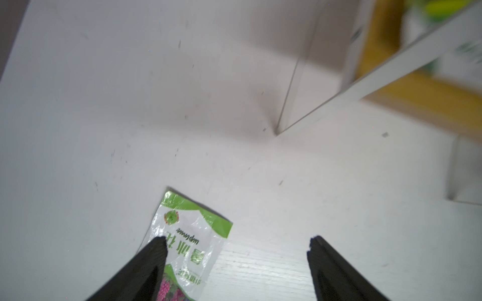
The side-to-side move that centers the gripper on the seed bag located at (191, 231) is 2.6 in left.
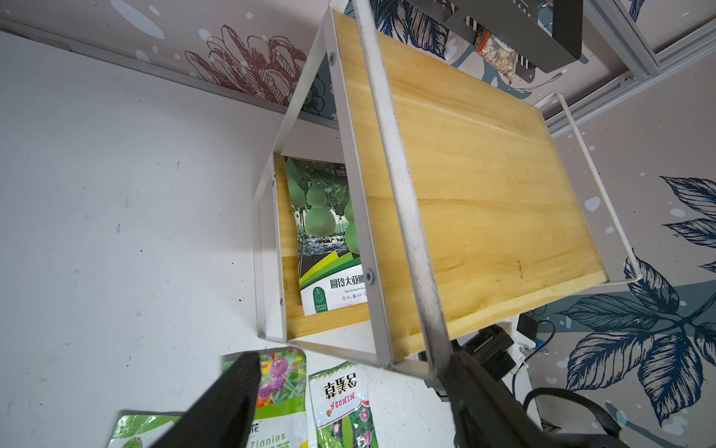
The side-to-side move that centers the gripper on the green gourd bag located at (321, 232) is 1.5 in left.
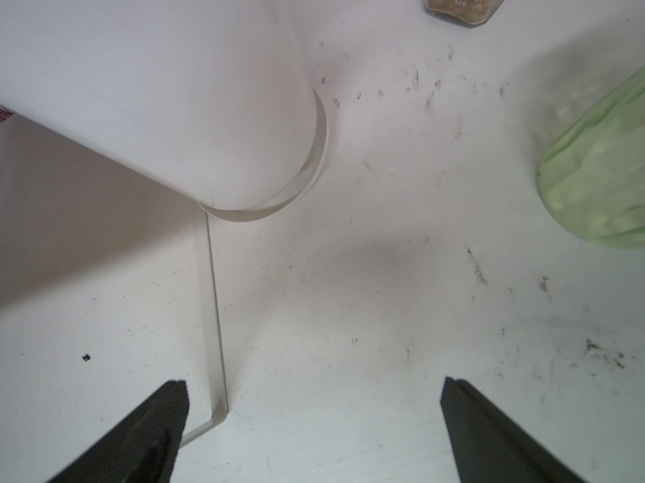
The side-to-side move that centers the gripper on the white cup located at (175, 105) is 1.9 in left.
